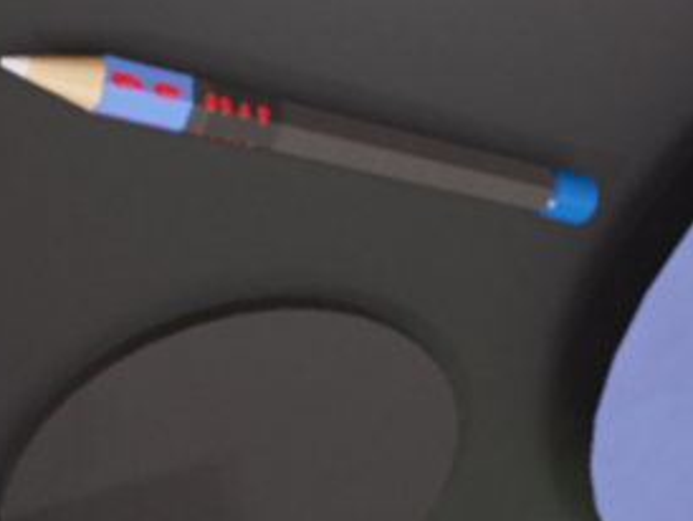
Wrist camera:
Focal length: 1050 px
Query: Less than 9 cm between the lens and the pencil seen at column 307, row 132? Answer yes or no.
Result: No
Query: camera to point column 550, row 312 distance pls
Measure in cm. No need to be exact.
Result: 22 cm
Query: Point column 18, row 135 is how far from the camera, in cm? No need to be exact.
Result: 16 cm
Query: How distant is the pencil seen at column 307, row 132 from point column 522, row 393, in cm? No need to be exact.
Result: 10 cm
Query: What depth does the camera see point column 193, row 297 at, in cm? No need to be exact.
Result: 19 cm
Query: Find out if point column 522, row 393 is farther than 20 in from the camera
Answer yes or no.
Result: No
